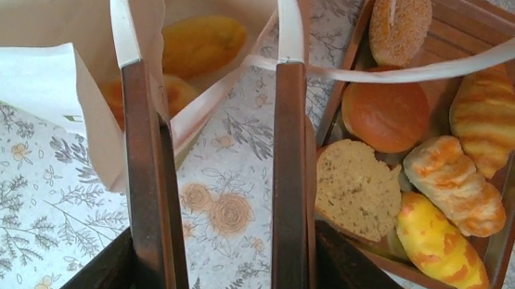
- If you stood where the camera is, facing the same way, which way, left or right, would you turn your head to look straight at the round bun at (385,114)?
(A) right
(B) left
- A
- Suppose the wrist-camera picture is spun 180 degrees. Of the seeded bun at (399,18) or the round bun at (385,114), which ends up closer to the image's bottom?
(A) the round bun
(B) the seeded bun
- B
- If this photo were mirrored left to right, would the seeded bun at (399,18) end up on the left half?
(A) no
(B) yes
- B
